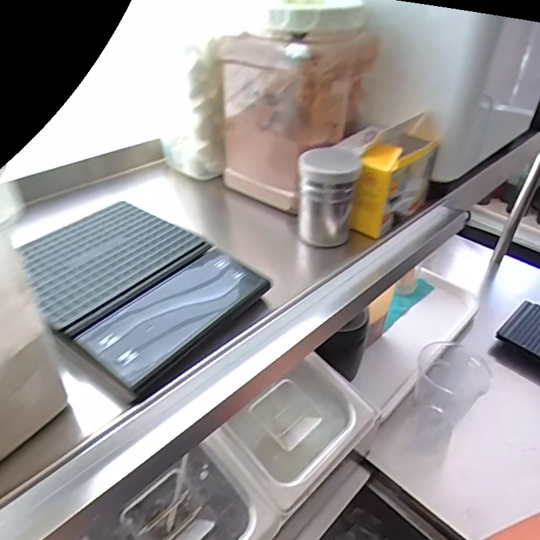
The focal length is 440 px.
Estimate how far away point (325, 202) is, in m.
0.374
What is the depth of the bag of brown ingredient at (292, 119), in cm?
45.0
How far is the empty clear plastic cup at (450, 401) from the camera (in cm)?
65.0
